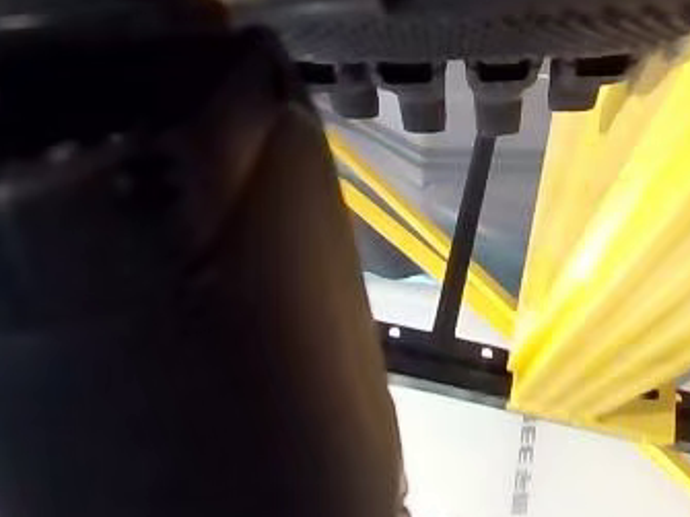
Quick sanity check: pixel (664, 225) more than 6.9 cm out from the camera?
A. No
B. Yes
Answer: B.
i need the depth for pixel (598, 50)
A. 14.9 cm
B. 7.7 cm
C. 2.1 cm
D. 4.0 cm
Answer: B.
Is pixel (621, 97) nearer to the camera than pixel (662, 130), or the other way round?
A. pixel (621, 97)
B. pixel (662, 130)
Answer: B.
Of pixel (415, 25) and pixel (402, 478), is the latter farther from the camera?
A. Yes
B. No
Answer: A.
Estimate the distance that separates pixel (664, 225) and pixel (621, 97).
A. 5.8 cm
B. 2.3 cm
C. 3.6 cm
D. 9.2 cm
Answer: C.
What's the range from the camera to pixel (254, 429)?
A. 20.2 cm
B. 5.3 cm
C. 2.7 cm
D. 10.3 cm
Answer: B.
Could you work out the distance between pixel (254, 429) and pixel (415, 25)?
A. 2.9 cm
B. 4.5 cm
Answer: B.
